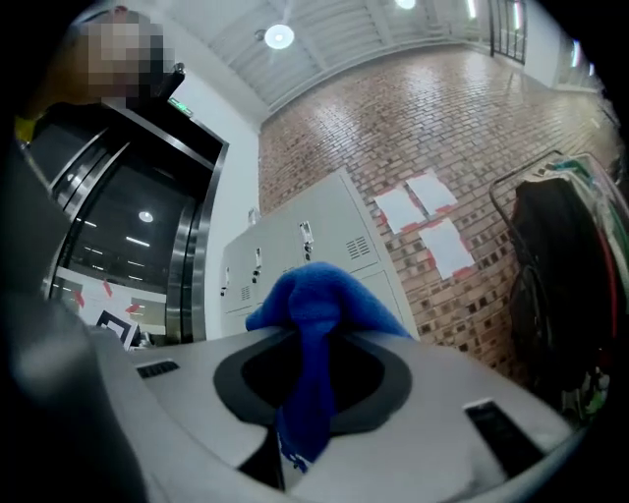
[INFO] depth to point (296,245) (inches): 24.0
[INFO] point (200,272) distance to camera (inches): 28.4
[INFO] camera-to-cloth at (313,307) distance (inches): 3.7
